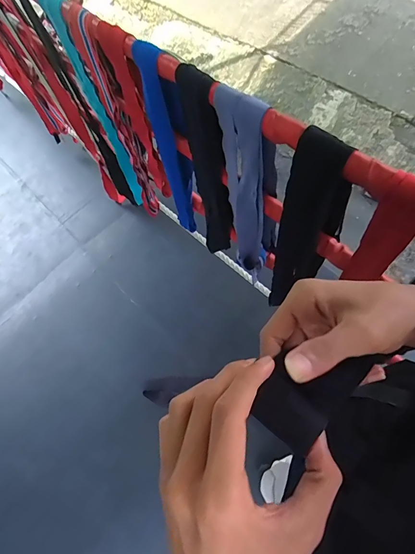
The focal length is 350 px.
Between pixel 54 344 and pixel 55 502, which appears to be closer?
pixel 55 502

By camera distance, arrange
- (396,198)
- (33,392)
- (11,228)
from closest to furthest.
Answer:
(396,198) → (33,392) → (11,228)

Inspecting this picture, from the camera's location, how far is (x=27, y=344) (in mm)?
1632

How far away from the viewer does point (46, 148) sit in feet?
6.914

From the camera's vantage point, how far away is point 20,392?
1.530m

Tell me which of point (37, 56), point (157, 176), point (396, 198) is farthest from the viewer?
point (37, 56)

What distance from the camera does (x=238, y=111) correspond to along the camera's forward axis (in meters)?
0.573

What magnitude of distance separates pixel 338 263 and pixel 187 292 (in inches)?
32.86

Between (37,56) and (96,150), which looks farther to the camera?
(96,150)

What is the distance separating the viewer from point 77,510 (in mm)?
1333

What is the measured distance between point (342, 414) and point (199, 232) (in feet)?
4.066

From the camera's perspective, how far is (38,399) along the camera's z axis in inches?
59.55

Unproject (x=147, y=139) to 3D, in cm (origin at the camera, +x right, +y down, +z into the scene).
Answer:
(-16.2, -37.1, 95.1)

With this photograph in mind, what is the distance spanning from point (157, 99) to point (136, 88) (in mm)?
74

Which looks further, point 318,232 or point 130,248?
point 130,248

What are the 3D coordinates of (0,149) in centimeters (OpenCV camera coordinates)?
(-131.0, -80.8, 223.9)

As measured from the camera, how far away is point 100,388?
4.887 feet

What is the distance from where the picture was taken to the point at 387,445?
1.097ft

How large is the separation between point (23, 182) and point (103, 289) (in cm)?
92.2

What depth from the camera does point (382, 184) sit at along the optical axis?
46.1 cm

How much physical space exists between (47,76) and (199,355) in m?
1.180

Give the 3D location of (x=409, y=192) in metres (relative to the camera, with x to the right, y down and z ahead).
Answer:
(0.252, -0.105, 0.439)

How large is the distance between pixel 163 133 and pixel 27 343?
4.076ft
